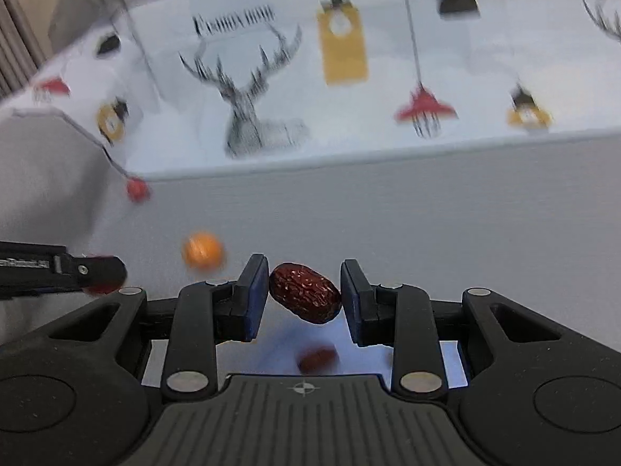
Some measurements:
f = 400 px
i need the depth for the pale blue plate at (280,349)
(Unit: cm)

29.6

i need the depth for the orange fruit at (201,251)
(Unit: cm)

38.6

i need the depth for the dark red wrinkled date at (305,292)
(Unit: cm)

14.2

Can you estimate how wide the orange fruit at (201,251) actually is (cm)?

4.4

Work out how far the pale blue plate at (280,349) is from the orange fruit at (201,251). (Unit: cm)

13.8

